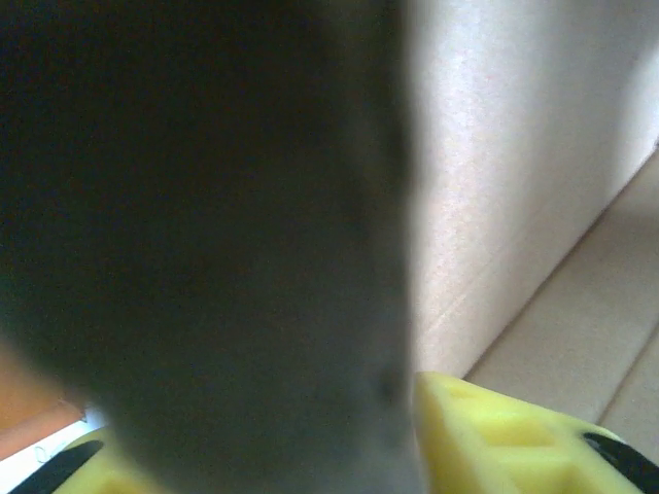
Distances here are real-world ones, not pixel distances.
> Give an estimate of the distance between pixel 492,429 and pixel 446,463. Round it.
1 cm
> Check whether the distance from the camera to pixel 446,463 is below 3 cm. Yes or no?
No
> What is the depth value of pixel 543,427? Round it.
7 cm
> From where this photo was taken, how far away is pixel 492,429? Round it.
7 cm
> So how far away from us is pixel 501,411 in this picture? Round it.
7 cm
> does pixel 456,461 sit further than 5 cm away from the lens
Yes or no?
Yes
